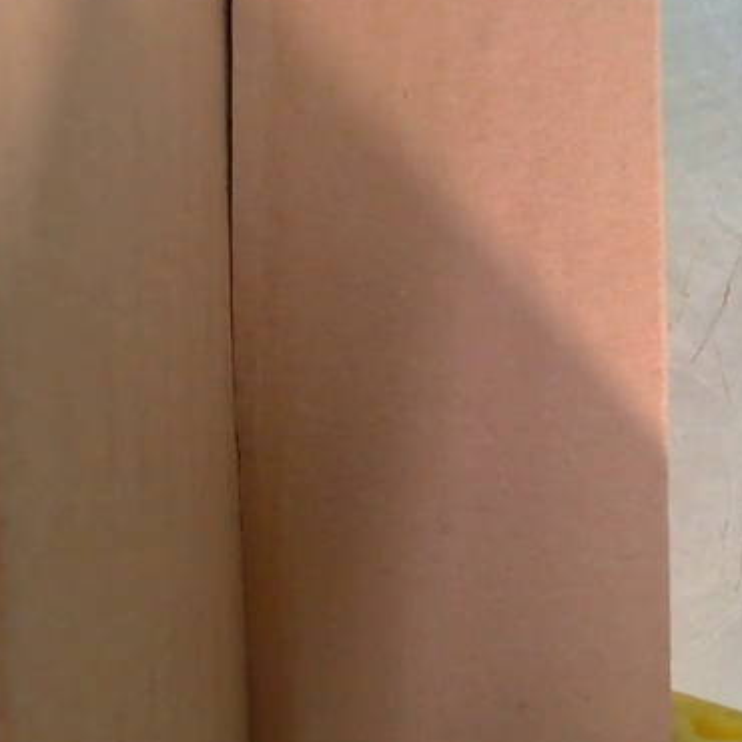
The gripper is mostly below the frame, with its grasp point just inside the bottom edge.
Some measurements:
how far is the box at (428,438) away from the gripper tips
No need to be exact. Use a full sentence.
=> The gap from the gripper tips to the box at (428,438) is around 4 cm.
